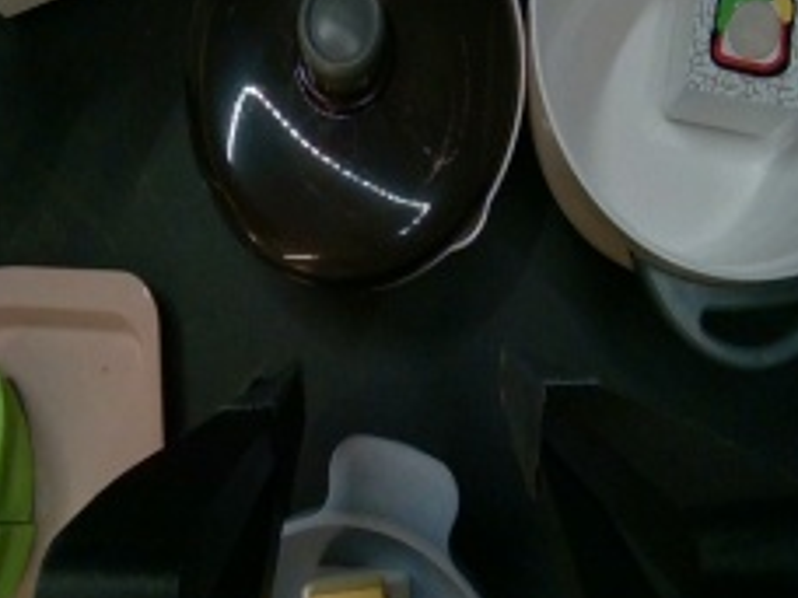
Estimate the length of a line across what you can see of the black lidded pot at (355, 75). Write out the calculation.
Physical size ~ 11.6 cm
Edges: (192, 43), (522, 87)
Size in the image = sqrt((522 - 192)**2 + (87 - 43)**2) = 333 px
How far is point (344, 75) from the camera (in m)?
0.167
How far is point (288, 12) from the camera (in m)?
0.186
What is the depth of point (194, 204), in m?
0.233
